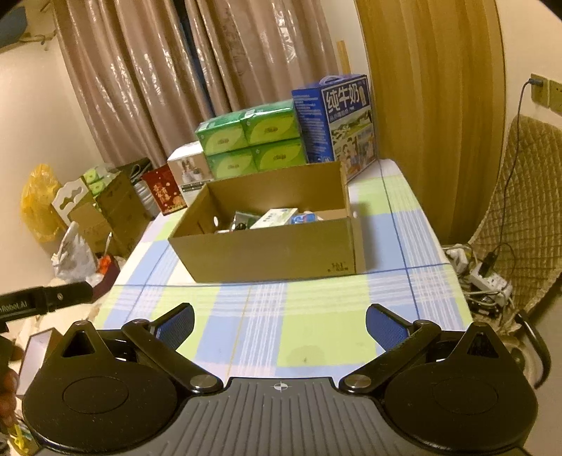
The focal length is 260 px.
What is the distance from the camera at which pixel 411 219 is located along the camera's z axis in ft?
1.812

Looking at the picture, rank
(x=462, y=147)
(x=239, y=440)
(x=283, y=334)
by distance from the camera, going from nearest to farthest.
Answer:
(x=239, y=440) < (x=283, y=334) < (x=462, y=147)

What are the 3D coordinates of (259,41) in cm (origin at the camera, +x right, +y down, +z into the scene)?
(-12.6, -120.3, 123.3)

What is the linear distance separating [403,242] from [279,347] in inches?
12.84

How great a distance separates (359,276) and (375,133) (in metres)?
0.516

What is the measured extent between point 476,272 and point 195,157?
93.5cm

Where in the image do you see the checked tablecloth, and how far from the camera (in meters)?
[316, 337], 0.402 meters

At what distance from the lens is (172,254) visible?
0.670 metres

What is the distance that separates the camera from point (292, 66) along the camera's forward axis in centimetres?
129.3

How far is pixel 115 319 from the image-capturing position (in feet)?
1.748

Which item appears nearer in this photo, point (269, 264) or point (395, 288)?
point (395, 288)

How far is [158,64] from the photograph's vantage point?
1282 millimetres

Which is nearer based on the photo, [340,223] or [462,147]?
[340,223]

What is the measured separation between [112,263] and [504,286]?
165.3cm

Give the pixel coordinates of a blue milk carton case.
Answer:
[337, 119]

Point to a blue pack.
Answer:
(304, 218)

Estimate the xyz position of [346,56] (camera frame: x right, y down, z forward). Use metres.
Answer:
(0.282, -0.791, 0.883)

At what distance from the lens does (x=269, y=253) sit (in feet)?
1.535

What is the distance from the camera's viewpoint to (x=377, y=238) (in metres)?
0.536

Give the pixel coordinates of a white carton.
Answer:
(276, 218)

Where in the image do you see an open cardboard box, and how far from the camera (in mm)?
(274, 251), 463 mm

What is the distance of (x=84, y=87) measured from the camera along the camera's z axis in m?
1.349

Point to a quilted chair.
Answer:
(523,196)
